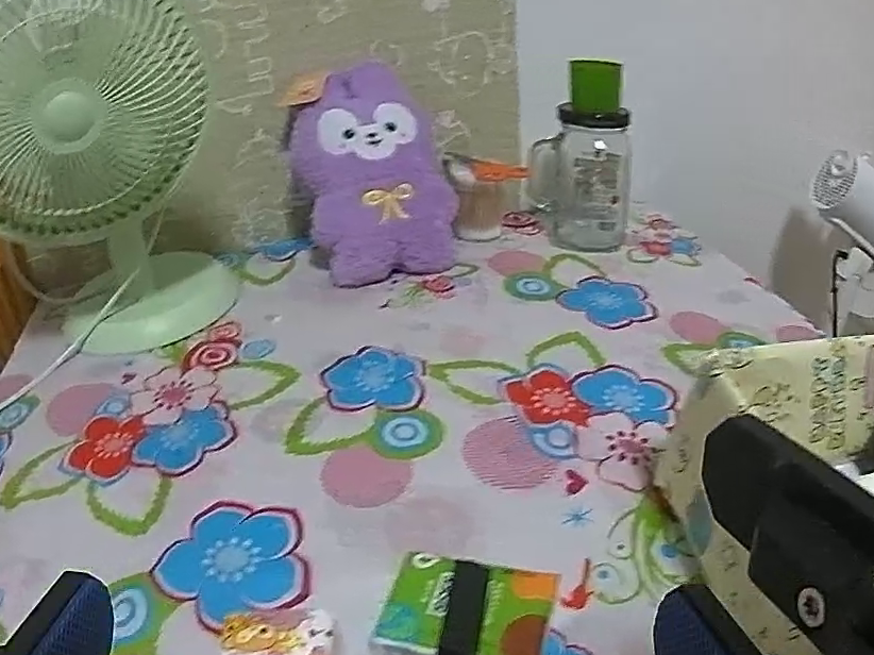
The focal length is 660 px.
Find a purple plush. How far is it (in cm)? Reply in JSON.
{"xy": [363, 154], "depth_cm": 55.7}
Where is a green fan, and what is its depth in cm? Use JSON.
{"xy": [67, 87], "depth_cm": 36.2}
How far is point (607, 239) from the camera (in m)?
0.607
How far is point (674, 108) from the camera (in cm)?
69.5
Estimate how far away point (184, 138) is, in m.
0.437
